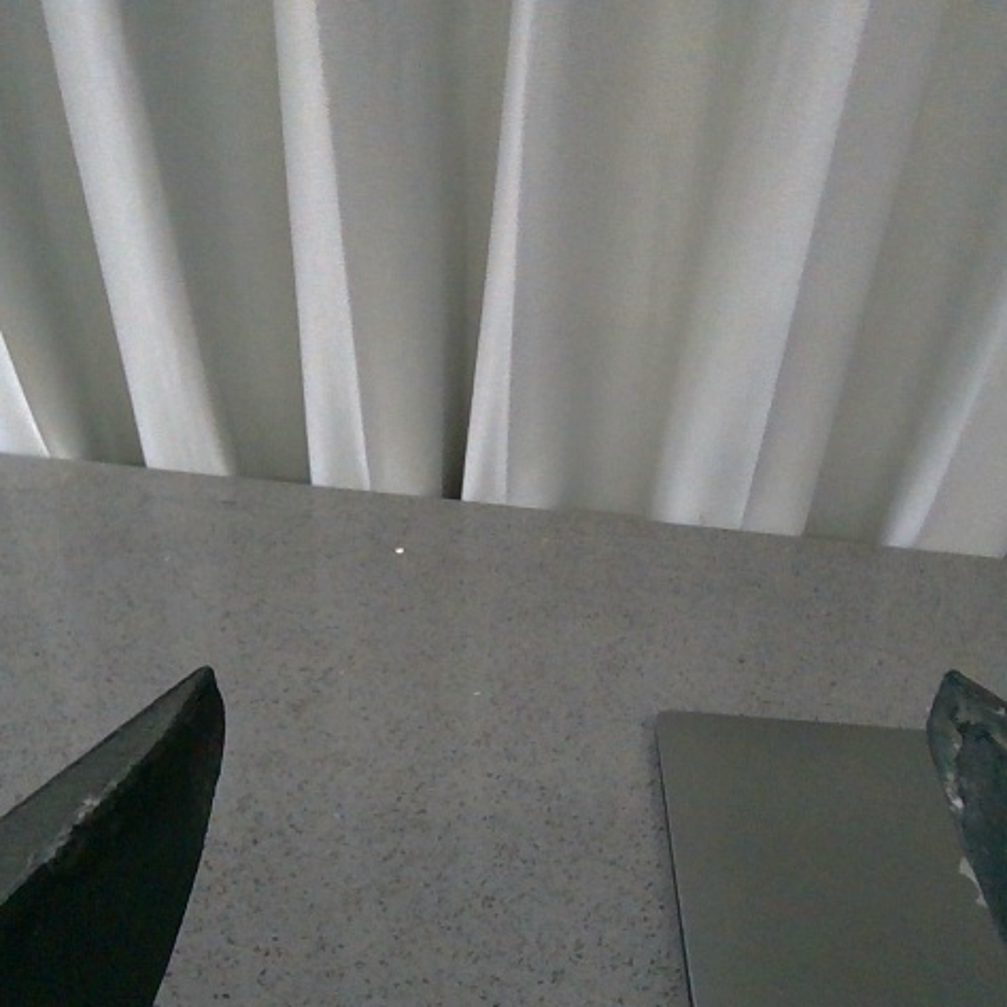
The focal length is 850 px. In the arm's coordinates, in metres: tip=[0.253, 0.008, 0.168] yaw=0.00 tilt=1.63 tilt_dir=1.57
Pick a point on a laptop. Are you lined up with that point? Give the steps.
Laptop: pixel (827, 893)
Spot straight below the gripper: below the picture
Offset right in the picture ≈ 0.155 m
Offset up in the picture ≈ 0.186 m
Picture right, in the arm's axes = (cos(yaw), sin(yaw)) = (cos(0.00), sin(0.00)) = (1.000, 0.000)
Picture up, in the arm's axes = (-sin(yaw), cos(yaw)) = (0.000, 1.000)
Move = offset right * picture right + offset up * picture up = 0.155 * (1.000, 0.000) + 0.186 * (0.000, 1.000) = (0.155, 0.186) m
Target = tip + move = (0.253, 0.008) + (0.155, 0.186) = (0.408, 0.194) m
Length of the move = sqrt(0.155^2 + 0.186^2) = 0.242 m
Lined up (within 0.02 m)? 0.242 >= 0.02, so no
